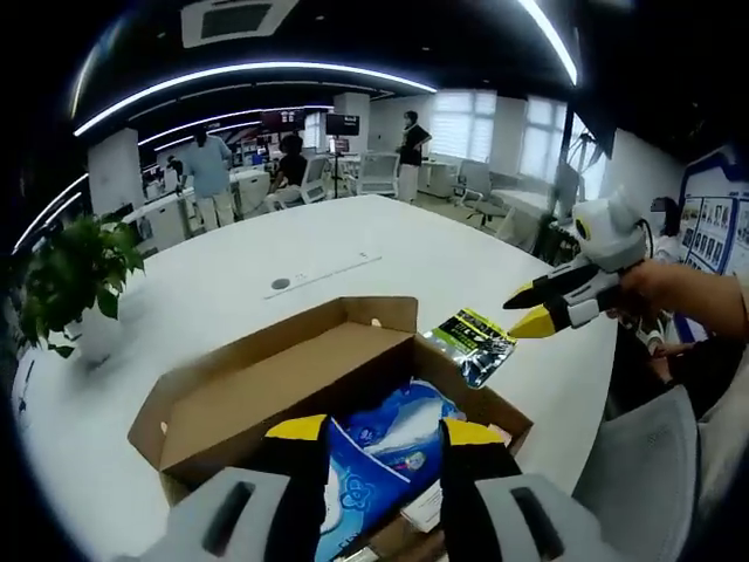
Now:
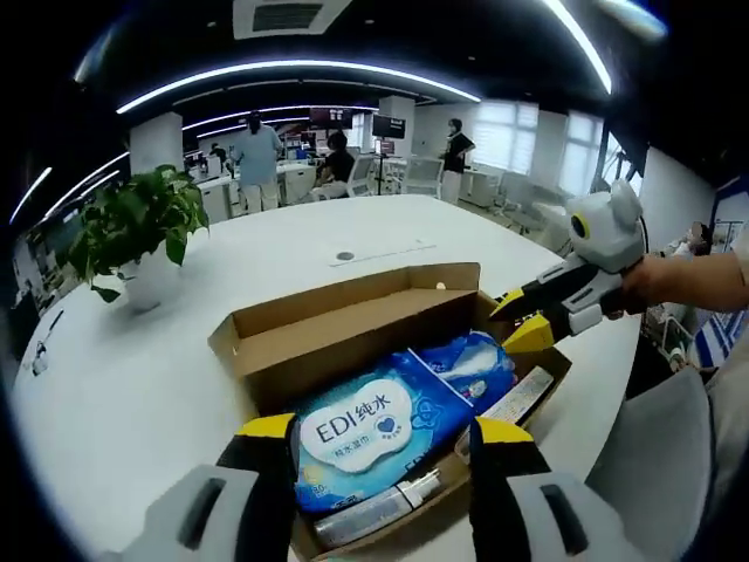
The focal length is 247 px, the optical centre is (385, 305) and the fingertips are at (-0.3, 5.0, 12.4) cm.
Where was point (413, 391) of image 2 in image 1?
[341, 467]
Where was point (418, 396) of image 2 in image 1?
[346, 473]
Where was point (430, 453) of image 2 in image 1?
[363, 533]
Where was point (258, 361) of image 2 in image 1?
[180, 446]
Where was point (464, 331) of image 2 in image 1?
[402, 383]
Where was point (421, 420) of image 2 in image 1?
[352, 499]
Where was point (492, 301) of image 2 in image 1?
[431, 346]
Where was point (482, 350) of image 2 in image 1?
[424, 406]
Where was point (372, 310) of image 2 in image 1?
[302, 364]
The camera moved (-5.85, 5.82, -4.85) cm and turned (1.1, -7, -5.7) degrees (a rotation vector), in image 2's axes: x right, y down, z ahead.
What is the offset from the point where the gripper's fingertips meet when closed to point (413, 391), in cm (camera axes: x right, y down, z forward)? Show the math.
Same point in image 1: (341, 467)
Lens distortion: too large to triangulate
Depth by eye: about 23.2 cm
Right of the camera: about 2.8 cm
Down from the camera: about 8.5 cm
Offset = (right, down, depth) - fingertips = (2.8, 8.5, 23.2) - (-0.3, 5.0, 12.4) = (3.1, 3.5, 10.8) cm
Is that point where the fingertips would close? no
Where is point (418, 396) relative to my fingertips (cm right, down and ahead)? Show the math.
Same point in image 1: (346, 473)
Lens distortion: too large to triangulate
Depth by eye: about 22.7 cm
Right of the camera: about 3.2 cm
Down from the camera: about 8.9 cm
Offset = (right, down, depth) - fingertips = (3.2, 8.9, 22.7) - (-0.3, 5.0, 12.4) = (3.5, 3.9, 10.3) cm
Is that point where the fingertips would close? no
